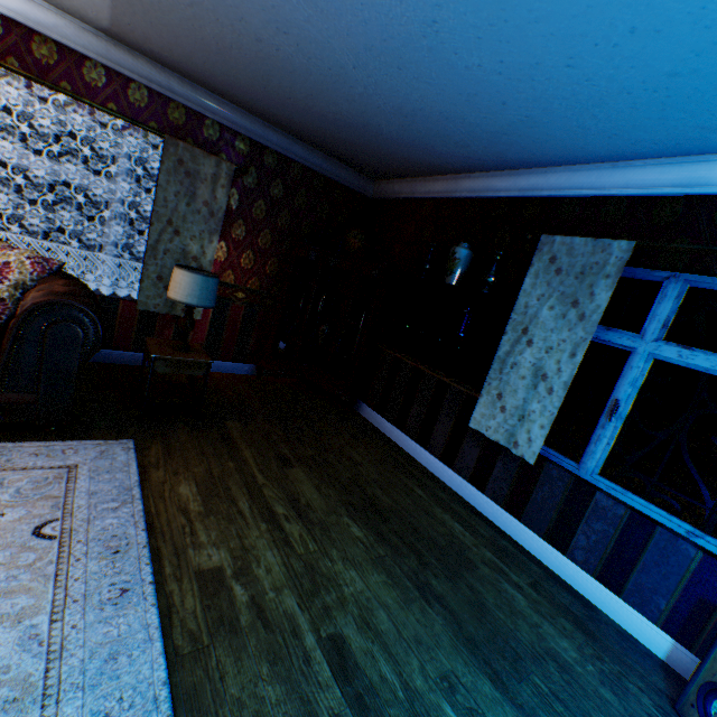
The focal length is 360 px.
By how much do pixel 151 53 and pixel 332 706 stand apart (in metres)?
5.07

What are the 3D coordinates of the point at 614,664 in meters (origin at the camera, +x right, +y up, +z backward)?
(1.57, -1.88, -2.21)

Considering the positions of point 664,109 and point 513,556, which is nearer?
point 664,109

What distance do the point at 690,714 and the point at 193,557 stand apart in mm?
2876

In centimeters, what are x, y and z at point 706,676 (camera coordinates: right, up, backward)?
(188, -172, -194)

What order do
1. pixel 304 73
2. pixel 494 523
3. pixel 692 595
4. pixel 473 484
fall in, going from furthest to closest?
pixel 473 484
pixel 494 523
pixel 304 73
pixel 692 595

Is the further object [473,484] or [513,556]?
[473,484]

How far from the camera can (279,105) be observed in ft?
12.0

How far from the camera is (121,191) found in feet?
12.6

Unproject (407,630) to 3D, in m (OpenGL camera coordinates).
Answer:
(0.27, -1.53, -2.01)

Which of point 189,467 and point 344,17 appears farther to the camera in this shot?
point 189,467

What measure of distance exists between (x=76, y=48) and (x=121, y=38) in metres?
0.42

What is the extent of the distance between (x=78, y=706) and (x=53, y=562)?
719mm

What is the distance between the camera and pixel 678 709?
202cm

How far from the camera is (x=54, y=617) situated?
153cm

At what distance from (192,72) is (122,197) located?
145 centimetres

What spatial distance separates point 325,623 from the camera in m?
1.91

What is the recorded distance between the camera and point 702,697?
1.94 m

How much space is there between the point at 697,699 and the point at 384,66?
426 cm

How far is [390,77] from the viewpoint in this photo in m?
2.60

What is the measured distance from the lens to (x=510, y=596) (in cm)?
250

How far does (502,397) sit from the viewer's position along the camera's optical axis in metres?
3.34

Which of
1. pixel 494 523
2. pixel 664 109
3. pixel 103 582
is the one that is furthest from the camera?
pixel 494 523
